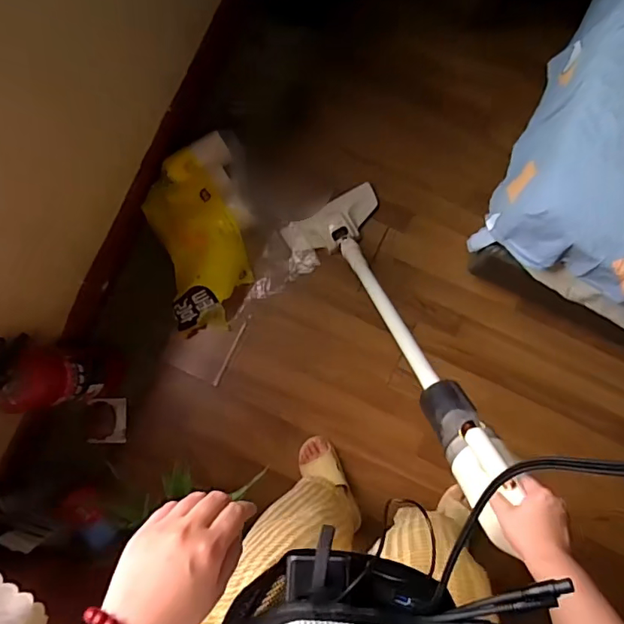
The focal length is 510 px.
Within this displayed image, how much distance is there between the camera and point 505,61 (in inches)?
53.13

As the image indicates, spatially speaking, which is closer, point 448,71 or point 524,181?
point 524,181

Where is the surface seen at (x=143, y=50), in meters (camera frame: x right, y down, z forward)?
(-0.359, -0.557, 1.144)

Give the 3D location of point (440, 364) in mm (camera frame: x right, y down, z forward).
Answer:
(364, 148, 1430)

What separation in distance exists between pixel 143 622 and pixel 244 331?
1056mm

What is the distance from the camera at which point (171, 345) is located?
1.46 metres

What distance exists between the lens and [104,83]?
110.2 centimetres

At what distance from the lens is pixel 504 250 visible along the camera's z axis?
1.08m

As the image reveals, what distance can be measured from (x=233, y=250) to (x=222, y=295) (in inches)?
4.64

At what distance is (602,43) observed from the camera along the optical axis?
97.6 centimetres

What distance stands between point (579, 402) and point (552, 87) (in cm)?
81.4

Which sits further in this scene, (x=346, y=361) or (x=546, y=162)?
(x=346, y=361)

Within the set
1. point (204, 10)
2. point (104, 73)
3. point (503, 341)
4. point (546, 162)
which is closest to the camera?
point (546, 162)

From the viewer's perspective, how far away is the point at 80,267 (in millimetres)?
1230

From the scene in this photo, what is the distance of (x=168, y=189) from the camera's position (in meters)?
1.31

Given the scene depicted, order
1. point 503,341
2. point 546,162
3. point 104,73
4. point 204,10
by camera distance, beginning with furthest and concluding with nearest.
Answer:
1. point 503,341
2. point 204,10
3. point 104,73
4. point 546,162

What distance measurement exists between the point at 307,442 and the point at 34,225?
2.586 ft

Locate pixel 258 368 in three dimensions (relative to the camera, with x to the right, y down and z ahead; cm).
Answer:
(-14.4, 15.4, 137.8)

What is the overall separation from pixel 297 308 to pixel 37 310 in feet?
1.98

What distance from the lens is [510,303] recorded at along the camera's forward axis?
4.462 ft

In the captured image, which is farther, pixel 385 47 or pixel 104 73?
pixel 385 47

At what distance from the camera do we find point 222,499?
0.39 meters

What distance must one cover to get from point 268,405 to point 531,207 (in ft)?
2.66
